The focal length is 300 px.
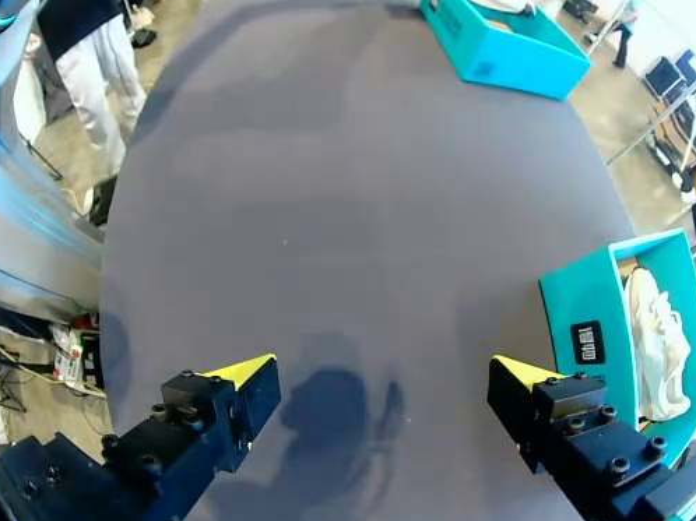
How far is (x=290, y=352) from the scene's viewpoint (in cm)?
32.1

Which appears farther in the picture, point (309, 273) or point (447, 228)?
point (447, 228)

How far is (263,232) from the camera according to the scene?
362mm

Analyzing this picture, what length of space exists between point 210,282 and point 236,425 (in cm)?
29.8

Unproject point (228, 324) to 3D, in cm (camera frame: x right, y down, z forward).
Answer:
(-14.4, 7.6, 32.6)

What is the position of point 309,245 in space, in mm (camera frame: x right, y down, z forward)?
(-47, -19, 359)

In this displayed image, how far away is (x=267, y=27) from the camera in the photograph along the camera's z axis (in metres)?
0.509

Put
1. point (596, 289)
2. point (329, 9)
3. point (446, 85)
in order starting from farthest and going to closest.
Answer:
1. point (329, 9)
2. point (446, 85)
3. point (596, 289)

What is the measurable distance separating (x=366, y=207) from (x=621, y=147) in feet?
9.147

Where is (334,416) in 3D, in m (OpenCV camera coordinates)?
(-0.019, 0.177, 0.301)

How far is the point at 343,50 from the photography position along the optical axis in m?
0.482

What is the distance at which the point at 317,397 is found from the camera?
0.307m

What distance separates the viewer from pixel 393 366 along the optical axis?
32.1 centimetres

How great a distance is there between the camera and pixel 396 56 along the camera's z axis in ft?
1.590

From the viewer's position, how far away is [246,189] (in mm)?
379

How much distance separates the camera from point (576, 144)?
0.453 metres

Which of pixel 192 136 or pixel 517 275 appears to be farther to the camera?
pixel 192 136

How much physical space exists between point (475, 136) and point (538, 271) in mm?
247

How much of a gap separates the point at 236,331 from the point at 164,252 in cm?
15.4

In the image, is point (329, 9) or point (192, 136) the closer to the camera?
point (192, 136)

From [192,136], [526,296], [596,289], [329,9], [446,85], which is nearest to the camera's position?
[596,289]

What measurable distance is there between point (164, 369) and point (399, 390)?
0.293 m

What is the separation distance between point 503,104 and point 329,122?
352 mm
